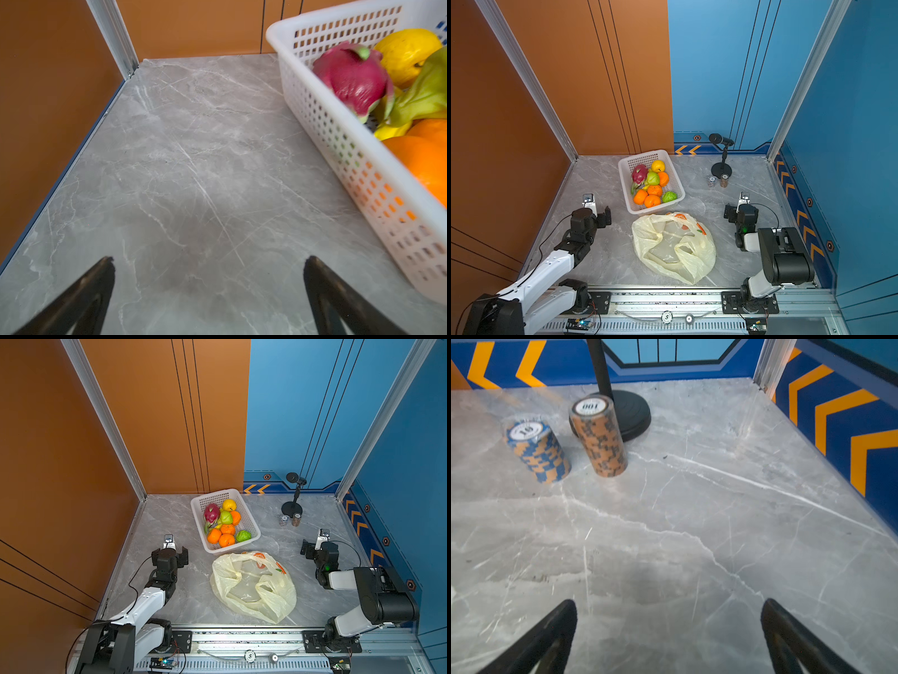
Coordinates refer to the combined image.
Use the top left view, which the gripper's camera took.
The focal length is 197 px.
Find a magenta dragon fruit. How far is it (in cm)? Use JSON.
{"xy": [352, 74], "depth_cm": 23.2}
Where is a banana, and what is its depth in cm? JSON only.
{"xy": [391, 130], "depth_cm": 23.0}
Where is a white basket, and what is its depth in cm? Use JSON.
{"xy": [361, 181], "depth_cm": 18.5}
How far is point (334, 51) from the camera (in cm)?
25.9
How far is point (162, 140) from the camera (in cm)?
31.9
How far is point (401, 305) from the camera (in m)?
0.167
